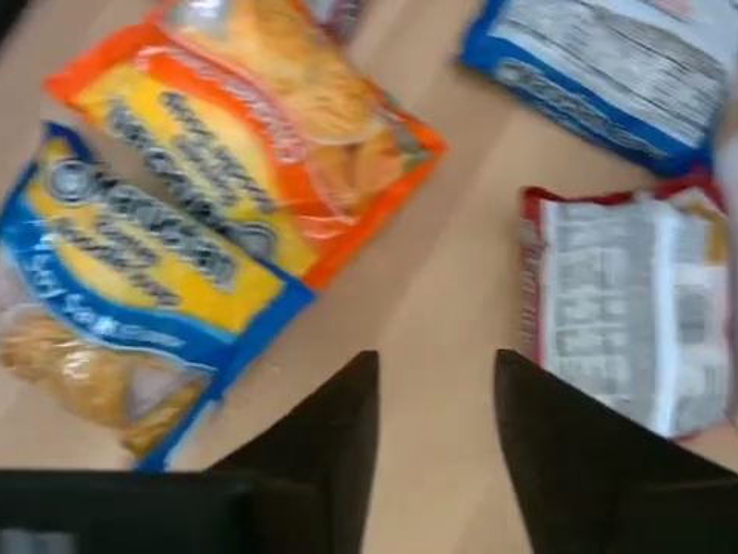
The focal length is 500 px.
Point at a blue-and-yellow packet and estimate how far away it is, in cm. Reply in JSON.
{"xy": [108, 300], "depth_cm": 21.4}
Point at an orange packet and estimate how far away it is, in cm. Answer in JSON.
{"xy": [254, 131], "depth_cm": 21.9}
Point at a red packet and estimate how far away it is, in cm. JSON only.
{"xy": [631, 308], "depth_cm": 23.9}
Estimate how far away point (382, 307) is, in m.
0.269
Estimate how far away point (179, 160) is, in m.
0.221
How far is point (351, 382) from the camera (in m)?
0.087
